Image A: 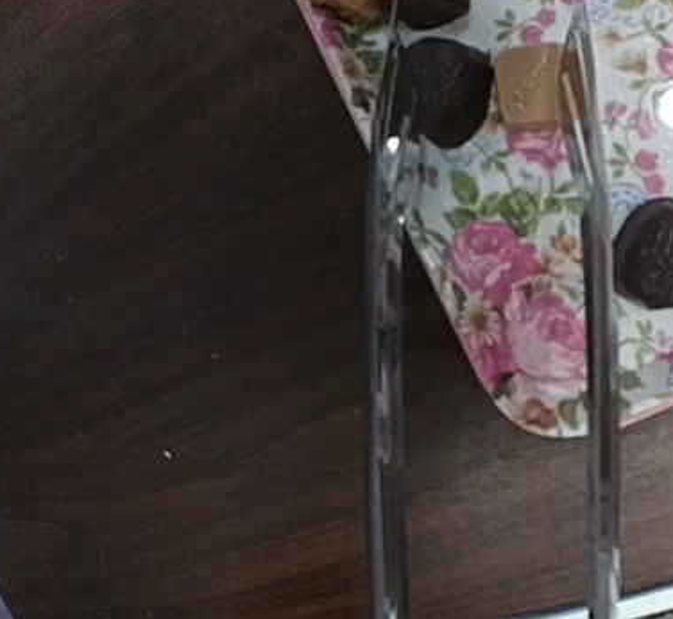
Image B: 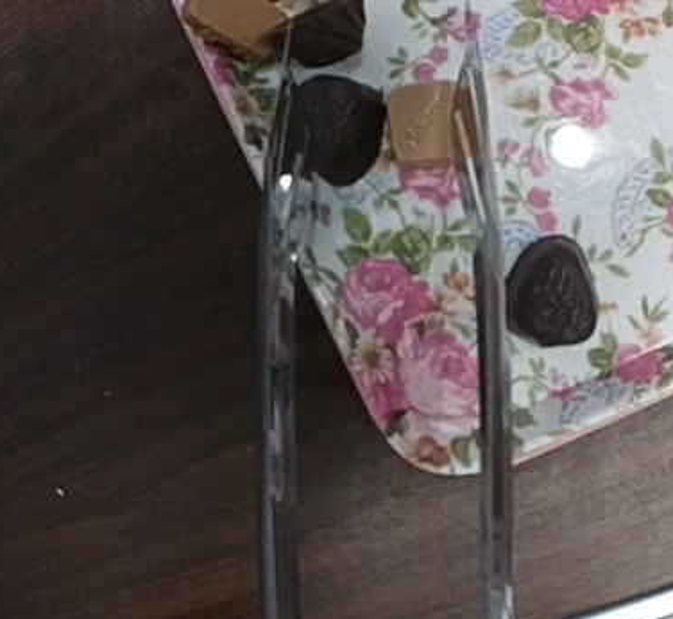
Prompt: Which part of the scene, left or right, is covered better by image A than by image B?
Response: left

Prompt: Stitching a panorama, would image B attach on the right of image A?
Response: yes

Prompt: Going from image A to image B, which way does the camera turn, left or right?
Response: right

